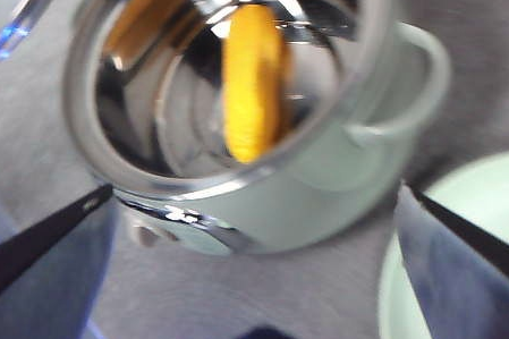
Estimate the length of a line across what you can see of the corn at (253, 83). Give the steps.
True span ≈ 5.0 cm
Edges: (222, 83), (285, 83)
Span in the image = 285 - 222 = 63 px
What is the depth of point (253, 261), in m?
0.397
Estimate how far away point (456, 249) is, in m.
0.098
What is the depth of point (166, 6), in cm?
41.9
